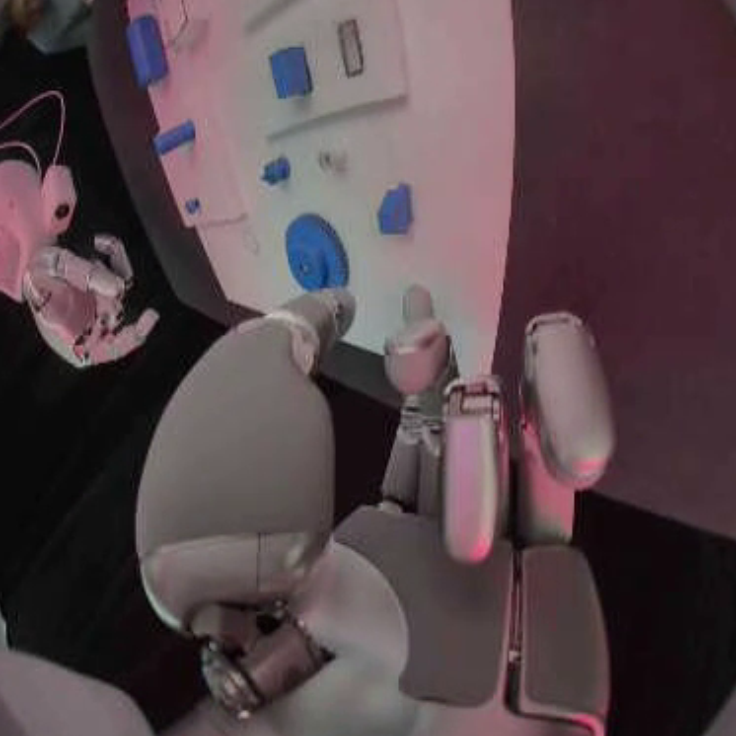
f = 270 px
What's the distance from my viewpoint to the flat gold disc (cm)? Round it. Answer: Not visible.
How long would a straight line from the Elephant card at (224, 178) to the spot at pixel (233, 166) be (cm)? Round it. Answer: No Elephant card visible.
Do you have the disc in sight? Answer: Yep.
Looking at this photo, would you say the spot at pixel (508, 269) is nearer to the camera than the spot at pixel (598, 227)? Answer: Nope.
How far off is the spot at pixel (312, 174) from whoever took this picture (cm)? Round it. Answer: About 17 centimetres.
